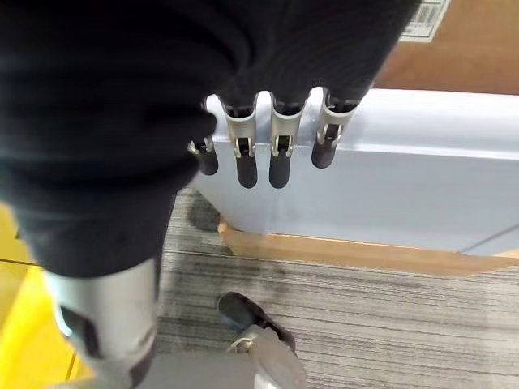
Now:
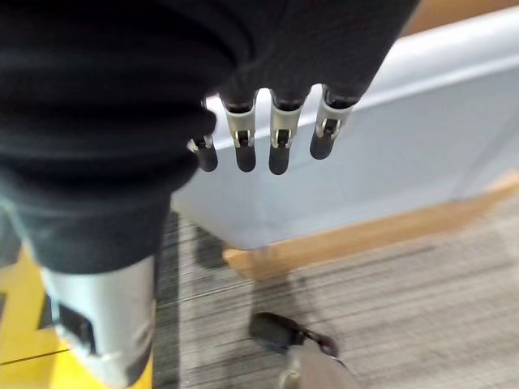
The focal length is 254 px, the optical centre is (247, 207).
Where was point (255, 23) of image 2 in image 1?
on the gripper
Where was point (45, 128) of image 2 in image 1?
on the gripper
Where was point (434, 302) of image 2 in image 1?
[399, 337]
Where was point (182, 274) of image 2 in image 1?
[171, 225]
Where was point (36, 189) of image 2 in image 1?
on the gripper
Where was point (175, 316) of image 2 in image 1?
hidden
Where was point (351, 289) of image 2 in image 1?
[327, 297]
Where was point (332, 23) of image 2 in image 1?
on the gripper
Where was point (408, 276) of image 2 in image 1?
[385, 305]
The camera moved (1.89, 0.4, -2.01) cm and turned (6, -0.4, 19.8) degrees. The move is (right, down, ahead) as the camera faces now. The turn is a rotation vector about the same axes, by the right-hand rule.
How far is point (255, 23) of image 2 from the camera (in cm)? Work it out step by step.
In image 1: it moves with the camera, so can't triangulate
Depth: about 6.3 cm
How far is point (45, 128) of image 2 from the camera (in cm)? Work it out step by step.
In image 1: it moves with the camera, so can't triangulate
Depth: about 4.7 cm
